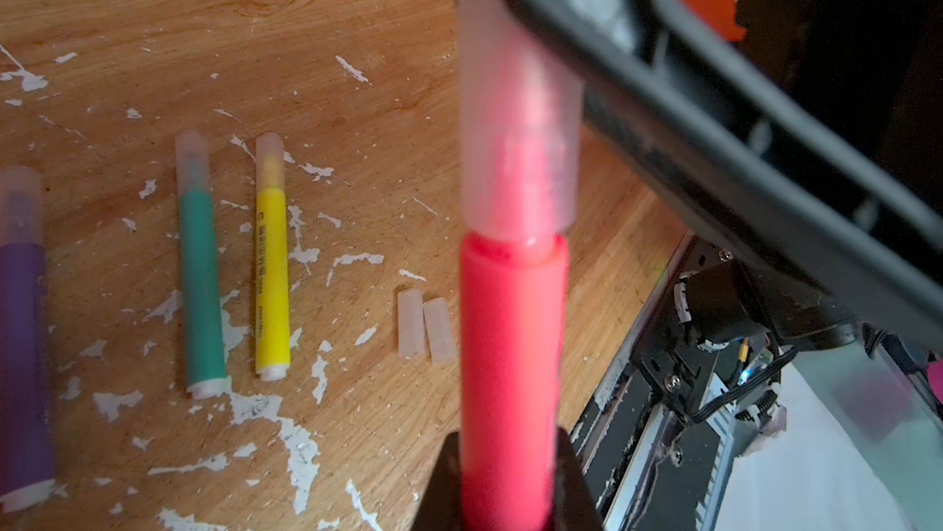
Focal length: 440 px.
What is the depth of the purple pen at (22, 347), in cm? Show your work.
Actual size: about 13.4 cm
Opposite edges: (19, 167), (25, 508)
Size in the image = sqrt((25 - 19)^2 + (508 - 167)^2) = 341 px
Depth = focal length * actual size / size in the image = 440 * 13.4 / 341 = 17.3 cm
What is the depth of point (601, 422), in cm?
32.3
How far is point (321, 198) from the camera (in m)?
0.279
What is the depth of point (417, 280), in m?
0.290
